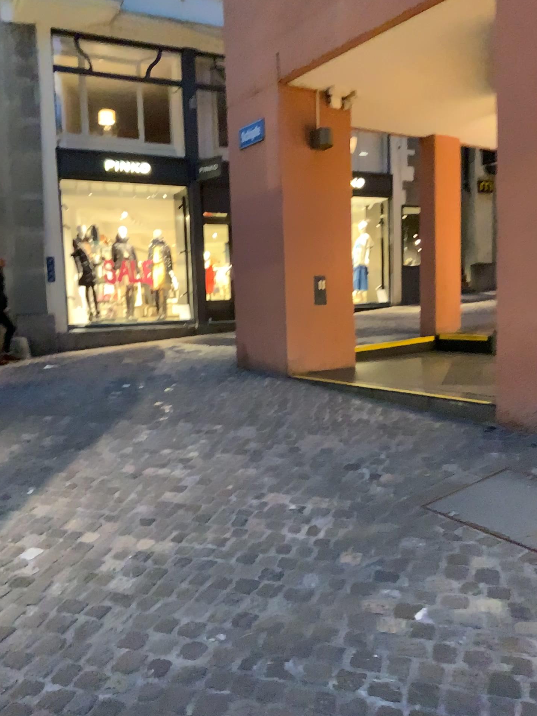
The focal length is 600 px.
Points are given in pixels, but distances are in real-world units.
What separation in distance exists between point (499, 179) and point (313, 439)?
209 centimetres

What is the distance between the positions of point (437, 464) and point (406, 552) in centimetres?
103

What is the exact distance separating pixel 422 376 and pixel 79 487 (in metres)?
2.78

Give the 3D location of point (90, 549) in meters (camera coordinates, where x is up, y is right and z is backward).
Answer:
(-0.87, -0.81, -2.75)

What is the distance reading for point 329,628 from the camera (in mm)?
2065

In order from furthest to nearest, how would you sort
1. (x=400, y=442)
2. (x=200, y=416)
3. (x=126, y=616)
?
1. (x=200, y=416)
2. (x=400, y=442)
3. (x=126, y=616)

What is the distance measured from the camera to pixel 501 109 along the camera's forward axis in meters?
3.88

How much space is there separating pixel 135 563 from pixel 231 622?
0.63m

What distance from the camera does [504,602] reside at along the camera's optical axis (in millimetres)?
2128

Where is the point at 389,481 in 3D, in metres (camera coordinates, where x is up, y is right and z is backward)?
(-0.67, 0.65, -3.26)

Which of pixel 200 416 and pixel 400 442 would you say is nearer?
pixel 400 442

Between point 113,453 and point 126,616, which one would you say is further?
point 113,453

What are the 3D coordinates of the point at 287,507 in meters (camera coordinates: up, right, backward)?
(-0.75, 0.10, -3.05)

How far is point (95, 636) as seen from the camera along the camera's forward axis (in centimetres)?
212

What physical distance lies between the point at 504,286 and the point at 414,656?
8.40 ft

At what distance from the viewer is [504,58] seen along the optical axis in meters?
3.84

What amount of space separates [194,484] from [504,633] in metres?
1.89

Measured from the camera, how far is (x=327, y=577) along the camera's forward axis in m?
2.39

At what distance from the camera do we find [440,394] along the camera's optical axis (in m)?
4.46

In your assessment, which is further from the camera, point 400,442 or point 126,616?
point 400,442

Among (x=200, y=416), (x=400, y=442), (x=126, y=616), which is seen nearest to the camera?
(x=126, y=616)

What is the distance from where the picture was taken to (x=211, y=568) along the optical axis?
2510mm

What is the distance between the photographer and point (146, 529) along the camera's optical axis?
2.91 m
